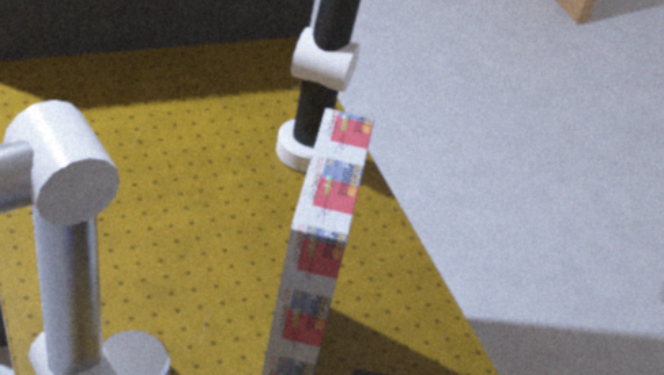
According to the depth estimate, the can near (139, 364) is 1.22 metres from the camera.
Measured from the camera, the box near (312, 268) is 1.07 metres away.
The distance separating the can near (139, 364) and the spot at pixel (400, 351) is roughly 0.33 metres.
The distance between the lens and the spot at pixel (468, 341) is 1.38 metres.
